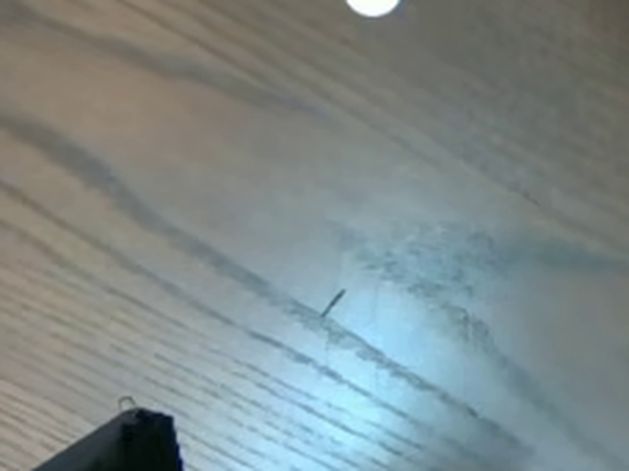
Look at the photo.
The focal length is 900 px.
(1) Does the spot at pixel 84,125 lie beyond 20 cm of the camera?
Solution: Yes.
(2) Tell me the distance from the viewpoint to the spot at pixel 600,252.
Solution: 31.4 cm.
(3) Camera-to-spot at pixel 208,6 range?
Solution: 33.7 cm.
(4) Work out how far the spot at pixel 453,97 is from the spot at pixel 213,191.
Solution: 9.7 cm.
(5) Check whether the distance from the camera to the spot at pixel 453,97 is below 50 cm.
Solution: Yes.
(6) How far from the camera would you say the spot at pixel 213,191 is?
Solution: 34.8 cm.
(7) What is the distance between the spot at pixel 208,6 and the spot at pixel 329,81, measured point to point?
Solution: 5.3 cm.
